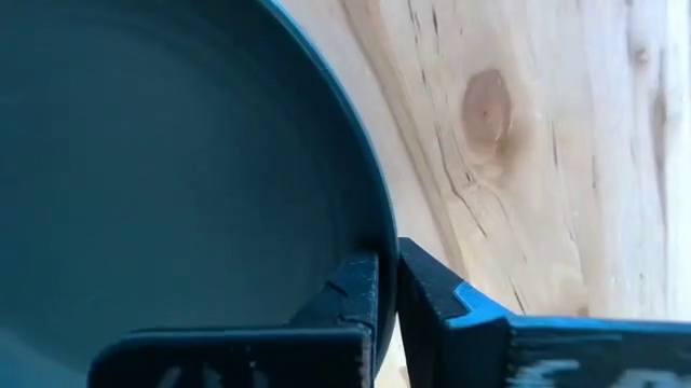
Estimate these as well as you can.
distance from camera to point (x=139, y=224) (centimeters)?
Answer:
That's 12.9 centimeters.
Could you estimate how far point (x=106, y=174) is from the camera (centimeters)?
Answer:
The depth is 12.1 centimeters.
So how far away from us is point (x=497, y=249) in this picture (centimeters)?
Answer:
13.8 centimeters, roughly.
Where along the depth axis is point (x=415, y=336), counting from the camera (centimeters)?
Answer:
The depth is 7.5 centimeters.
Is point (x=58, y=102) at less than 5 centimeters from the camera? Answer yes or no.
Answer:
No
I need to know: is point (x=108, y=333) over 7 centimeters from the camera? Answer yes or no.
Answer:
Yes
